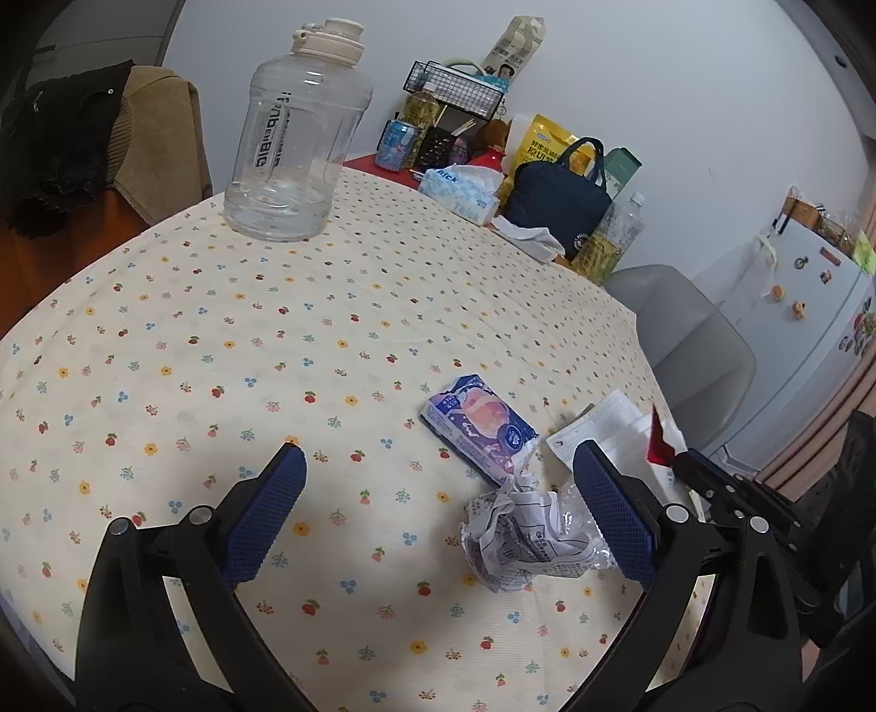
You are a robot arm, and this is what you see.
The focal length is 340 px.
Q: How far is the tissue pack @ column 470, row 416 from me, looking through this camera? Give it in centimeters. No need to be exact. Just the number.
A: 21
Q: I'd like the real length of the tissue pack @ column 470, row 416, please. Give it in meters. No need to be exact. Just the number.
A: 0.07
